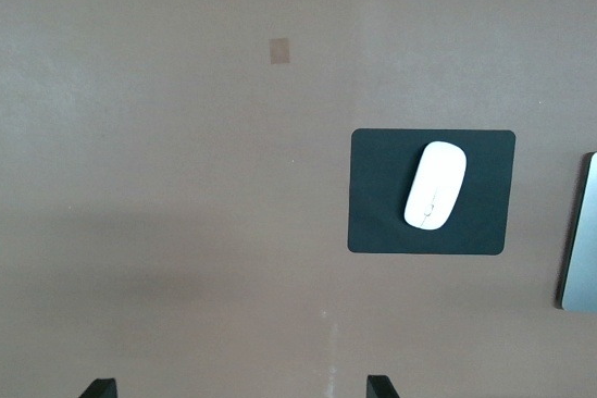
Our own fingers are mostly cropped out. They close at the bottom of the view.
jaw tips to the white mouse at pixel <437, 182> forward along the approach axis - 36.7 cm
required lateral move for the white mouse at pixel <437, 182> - right
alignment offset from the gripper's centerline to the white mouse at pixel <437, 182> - right 21.7 cm and up 8.4 cm
